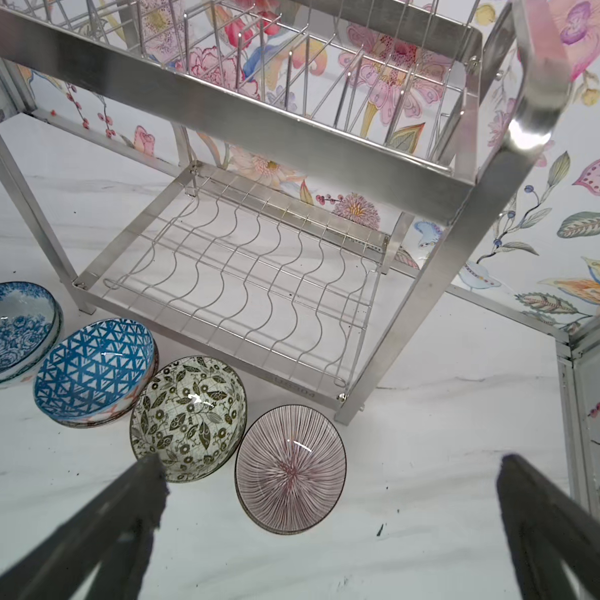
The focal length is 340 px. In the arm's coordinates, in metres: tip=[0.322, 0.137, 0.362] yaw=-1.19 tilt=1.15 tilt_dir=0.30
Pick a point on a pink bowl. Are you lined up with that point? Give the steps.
Pink bowl: pixel (291, 466)
Where the gripper would land if lowered vertically: (264, 544)
Error right in the picture ~ 0.021 m
Error up in the picture ~ 0.066 m
Picture right, in the arm's axes = (cos(yaw), sin(yaw)) = (cos(-1.19), sin(-1.19)) = (0.372, -0.928)
Picture up, in the arm's axes = (-sin(yaw), cos(yaw)) = (0.928, 0.372)
Move = error right * picture right + error up * picture up = 0.021 * (0.372, -0.928) + 0.066 * (0.928, 0.372) = (0.069, 0.005) m
New position = tip + move = (0.322, 0.137) + (0.069, 0.005) = (0.391, 0.142) m
Length of the move = sqrt(0.069**2 + 0.005**2) = 0.069 m
Lined up (within 0.02 m)? 0.069 >= 0.02, so no
